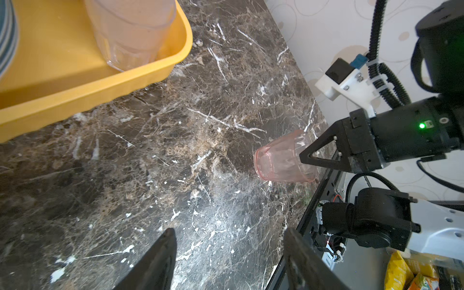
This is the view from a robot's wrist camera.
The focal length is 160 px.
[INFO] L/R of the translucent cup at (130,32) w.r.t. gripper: left
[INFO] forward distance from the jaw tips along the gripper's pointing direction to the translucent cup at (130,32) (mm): 129
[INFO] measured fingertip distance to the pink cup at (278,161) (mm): 191
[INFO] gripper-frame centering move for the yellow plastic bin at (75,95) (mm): 122 left, 63 up
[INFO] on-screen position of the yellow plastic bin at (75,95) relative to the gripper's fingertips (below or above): above
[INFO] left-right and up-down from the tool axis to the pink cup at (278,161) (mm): 83 right, 53 down
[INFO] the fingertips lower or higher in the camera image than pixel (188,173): lower
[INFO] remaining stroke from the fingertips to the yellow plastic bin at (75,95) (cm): 7.2
